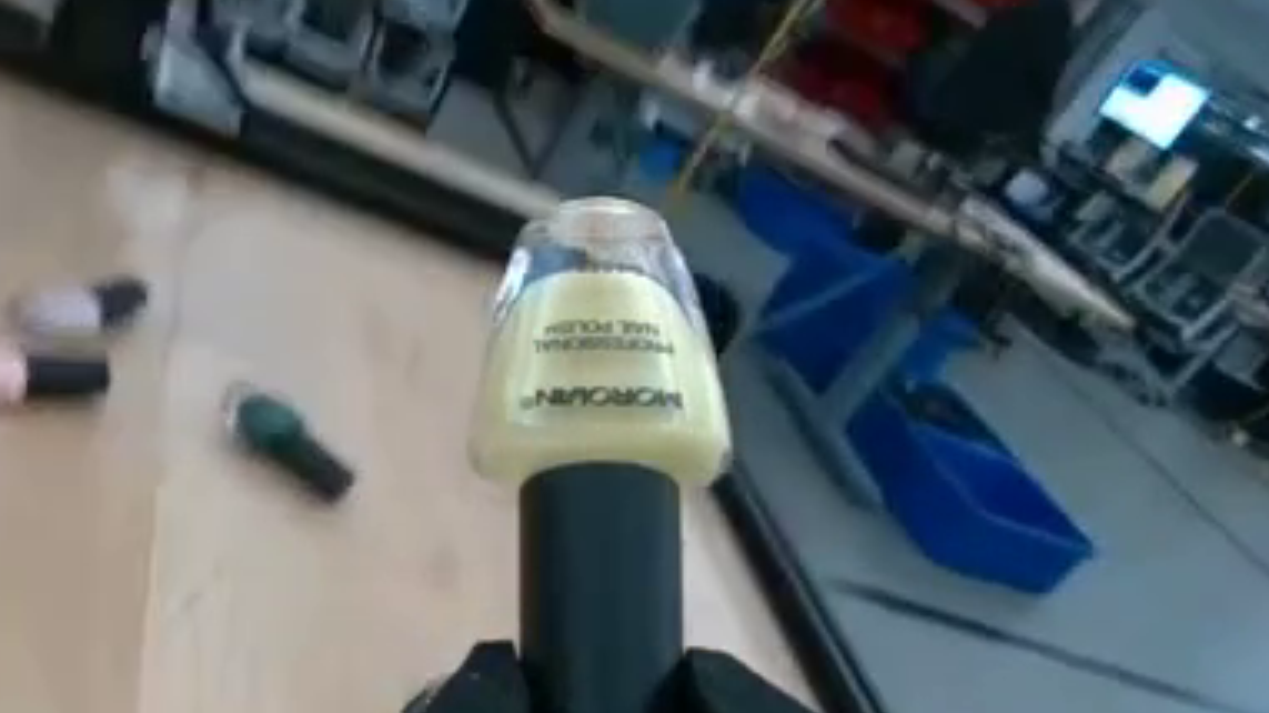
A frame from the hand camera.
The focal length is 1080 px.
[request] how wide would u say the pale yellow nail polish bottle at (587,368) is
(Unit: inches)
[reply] Roughly 0.9 inches.
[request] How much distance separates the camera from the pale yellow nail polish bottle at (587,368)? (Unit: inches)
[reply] Roughly 4.3 inches.
